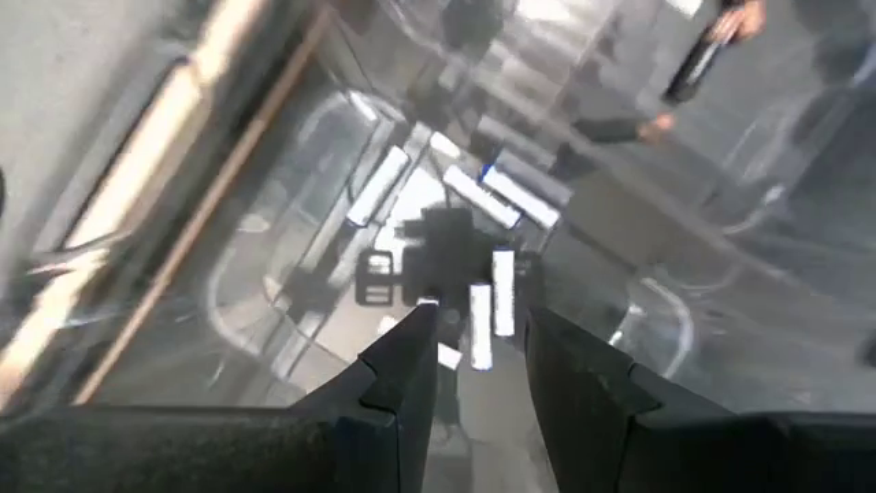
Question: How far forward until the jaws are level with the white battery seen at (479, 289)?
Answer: 9.6 centimeters

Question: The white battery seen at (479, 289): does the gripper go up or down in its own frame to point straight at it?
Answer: down

